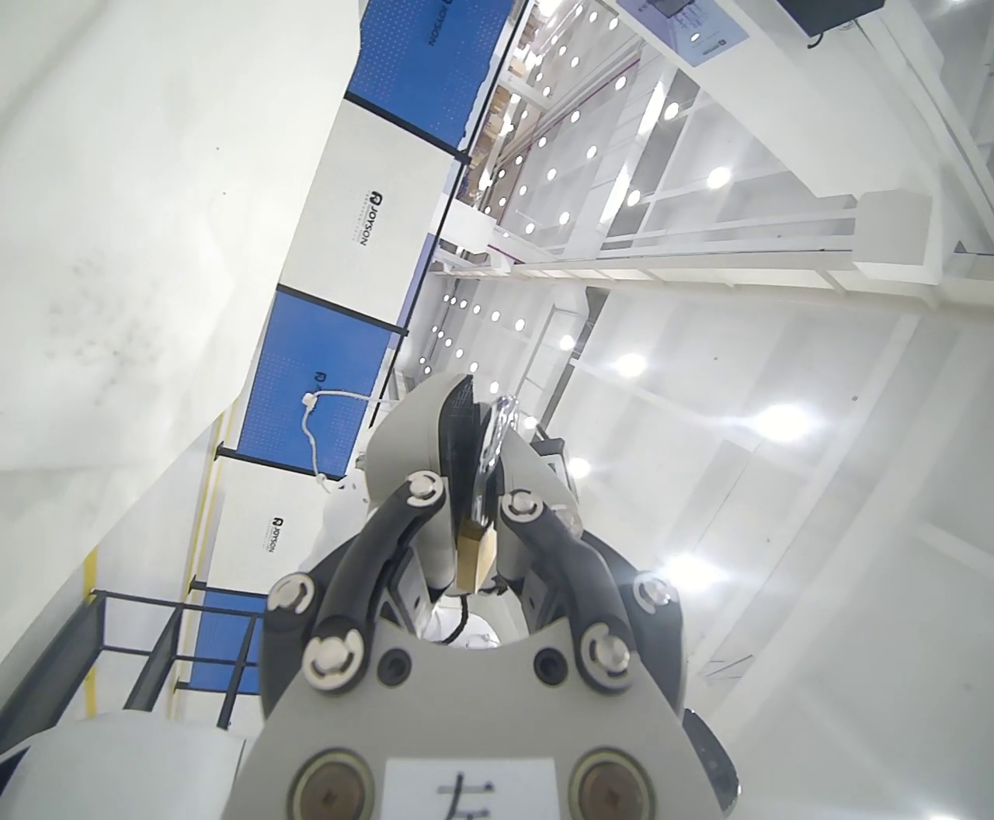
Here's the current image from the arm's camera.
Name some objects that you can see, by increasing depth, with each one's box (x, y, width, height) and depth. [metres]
1. blue partition panel: [349, 0, 164, 148]; 2.432 m
2. blue partition panel: [237, 290, 156, 187]; 2.952 m
3. blue partition panel: [189, 590, 77, 104]; 3.823 m
4. ceiling light: [747, 404, 68, 39]; 4.087 m
5. ceiling light: [707, 166, 25, 23]; 4.268 m
6. ceiling light: [637, 82, 29, 54]; 4.958 m
7. ceiling light: [612, 353, 35, 25]; 5.359 m

